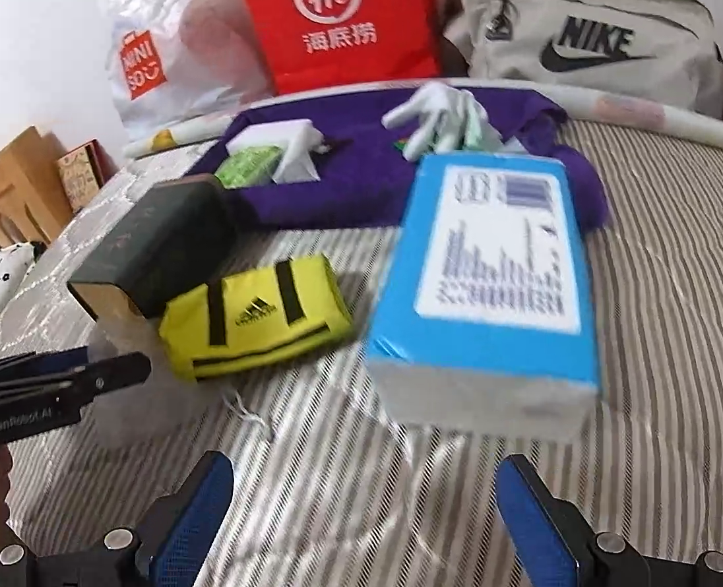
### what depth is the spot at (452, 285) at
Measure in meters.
0.160 meters

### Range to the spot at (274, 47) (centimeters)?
48.1 centimeters

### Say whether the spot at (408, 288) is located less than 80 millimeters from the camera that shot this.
no

